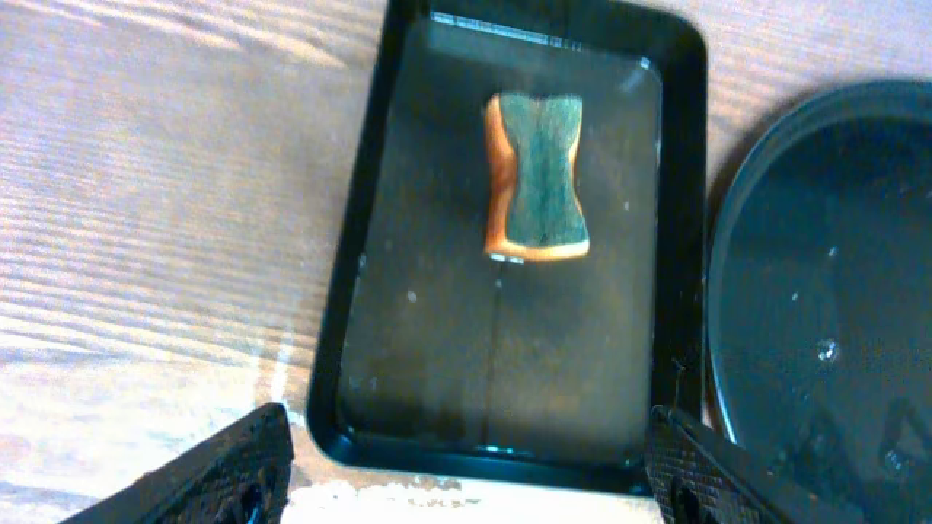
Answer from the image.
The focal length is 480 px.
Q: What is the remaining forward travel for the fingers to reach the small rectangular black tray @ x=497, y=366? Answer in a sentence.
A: It's 0.135 metres.
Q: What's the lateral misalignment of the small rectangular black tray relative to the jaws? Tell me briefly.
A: Probably 0.015 metres right.
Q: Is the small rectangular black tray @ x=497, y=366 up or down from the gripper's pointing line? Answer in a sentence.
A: Move down.
